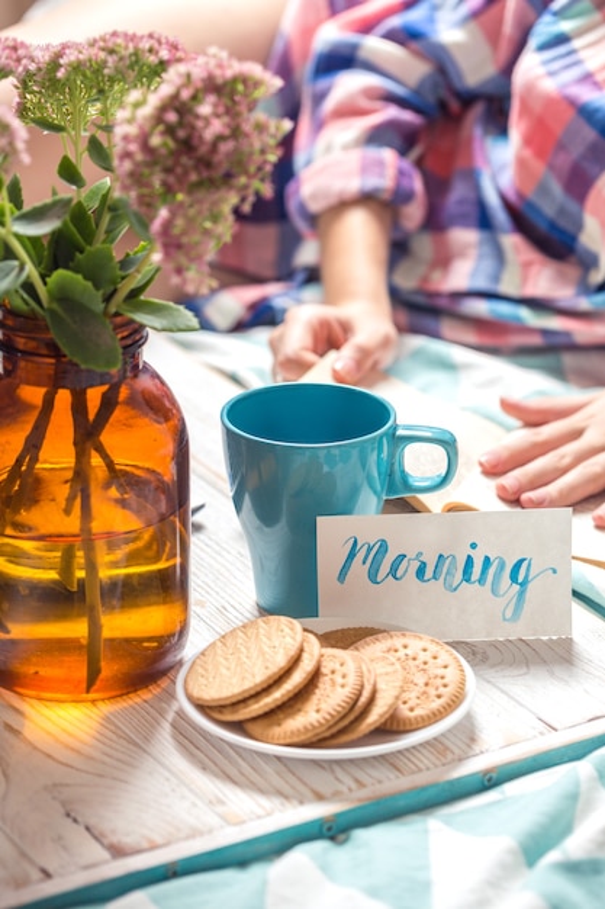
Question: Tell me how long the white card at pixel column 451, row 572 is, end to end. (in inches) Number only.
Answer: 5.1

Question: How much distance separates the camera from the stack of cookies at pixel column 324, row 683? (in inches) Number only.
Answer: 36.2

Question: Quick question, how long is the stack of cookies at pixel column 324, row 683? (in inches) Number only.
Answer: 5.1

Question: Any idea how wide the blue ceramic mug at pixel column 314, row 475 is? (in inches) Number only.
Answer: 3.8

Question: What's the end-to-end length of the white plate at pixel column 340, row 752? (in inches) Number only.
Answer: 5.1

